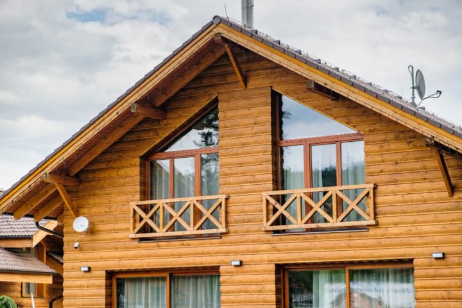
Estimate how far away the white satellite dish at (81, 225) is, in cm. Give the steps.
Endpoints: (72, 224), (89, 224)
Actual size ≈ 29.8 cm
Size in the image = 89 - 72 = 17 px
Focal length ≈ 820 px
Depth = focal length * actual size / size in the image = 820 * 29.8 / 17 = 1437.4 cm
